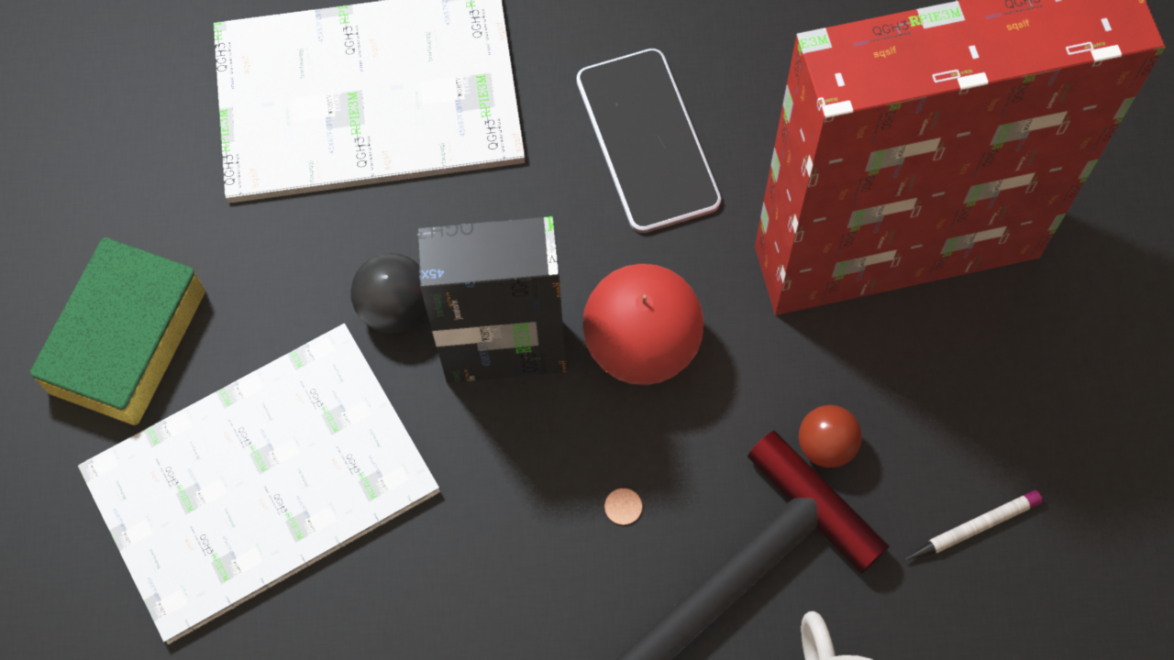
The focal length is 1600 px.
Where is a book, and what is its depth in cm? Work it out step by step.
Location: (257, 482)
Opposite edges: (122, 555), (390, 405)
Apparent size = √((390 - 122)² + (555 - 405)²) = 307 px
Actual size ≈ 20.7 cm
Distance from the camera = focal length · actual size / apparent size = 1600 · 20.7 / 307 = 107.9 cm
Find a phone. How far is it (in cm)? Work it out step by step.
Location: (647, 140)
Opposite edges: (604, 156), (691, 124)
Apparent size = √((691 - 604)² + (156 - 124)²) = 93 px
Actual size ≈ 7.1 cm
Distance from the camera = focal length · actual size / apparent size = 1600 · 7.1 / 93 = 122.2 cm
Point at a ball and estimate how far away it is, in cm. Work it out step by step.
Location: (388, 293)
Opposite edges: (380, 255), (393, 332)
Apparent size = √((393 - 380)² + (332 - 255)²) = 78 px
Actual size ≈ 5.4 cm
Distance from the camera = focal length · actual size / apparent size = 1600 · 5.4 / 78 = 110.8 cm
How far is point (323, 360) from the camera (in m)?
1.14
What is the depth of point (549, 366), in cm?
112.6
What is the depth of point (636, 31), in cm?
124.7
